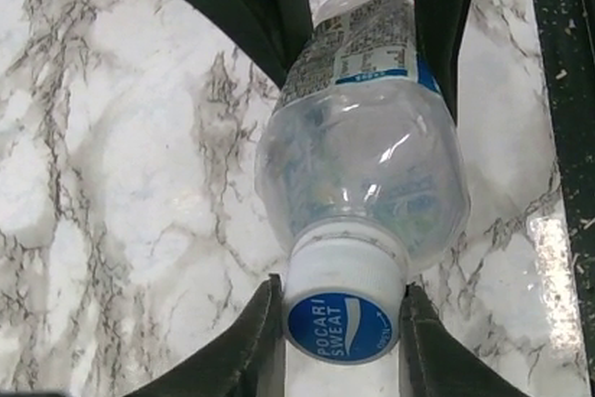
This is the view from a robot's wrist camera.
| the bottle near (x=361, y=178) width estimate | 6.2 centimetres |
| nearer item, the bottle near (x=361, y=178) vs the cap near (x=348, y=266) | The cap |
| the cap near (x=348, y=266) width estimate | 2.7 centimetres |
